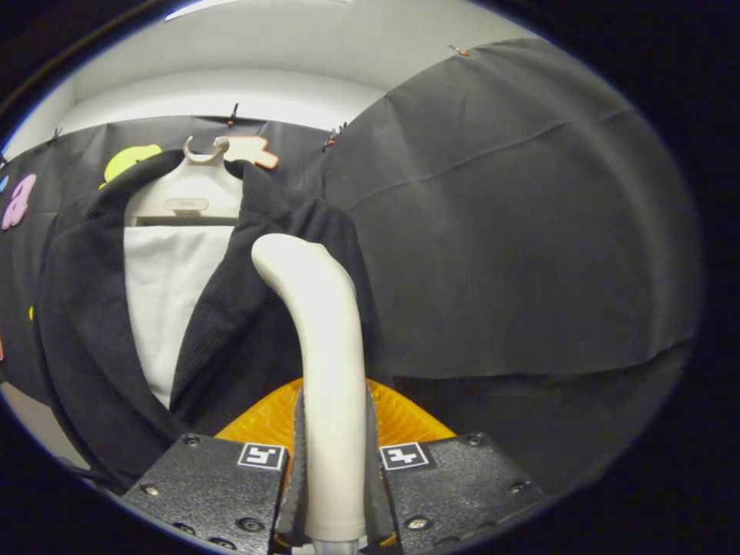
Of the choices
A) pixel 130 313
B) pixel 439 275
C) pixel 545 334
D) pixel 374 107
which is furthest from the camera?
pixel 374 107

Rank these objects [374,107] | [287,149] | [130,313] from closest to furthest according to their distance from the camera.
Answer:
[130,313], [374,107], [287,149]

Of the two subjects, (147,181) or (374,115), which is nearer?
(147,181)

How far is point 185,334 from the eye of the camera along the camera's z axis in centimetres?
14.2

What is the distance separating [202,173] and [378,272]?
1.117 feet

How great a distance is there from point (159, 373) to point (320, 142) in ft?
2.76

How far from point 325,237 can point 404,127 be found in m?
0.37

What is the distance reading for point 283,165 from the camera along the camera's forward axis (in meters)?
0.64

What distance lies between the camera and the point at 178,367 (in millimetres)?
131

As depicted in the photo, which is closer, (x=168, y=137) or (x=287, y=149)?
(x=168, y=137)

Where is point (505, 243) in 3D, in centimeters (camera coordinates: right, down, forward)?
(18.0, -5.0, 28.9)

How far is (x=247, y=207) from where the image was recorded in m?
0.19

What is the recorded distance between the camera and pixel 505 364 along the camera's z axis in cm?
27.3

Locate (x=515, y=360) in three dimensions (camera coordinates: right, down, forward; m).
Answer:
(0.193, 0.120, 0.264)

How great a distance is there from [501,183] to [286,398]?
1.203 ft

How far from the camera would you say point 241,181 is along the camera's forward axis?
0.23 metres

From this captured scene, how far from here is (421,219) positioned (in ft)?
1.28

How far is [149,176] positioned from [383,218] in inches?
15.28

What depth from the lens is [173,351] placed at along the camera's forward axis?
0.458ft

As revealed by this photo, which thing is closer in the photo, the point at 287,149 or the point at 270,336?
the point at 270,336

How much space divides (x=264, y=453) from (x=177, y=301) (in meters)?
0.16

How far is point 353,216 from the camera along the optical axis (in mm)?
525

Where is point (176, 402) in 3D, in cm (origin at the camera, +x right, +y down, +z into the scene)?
(-14.5, 11.3, 12.2)
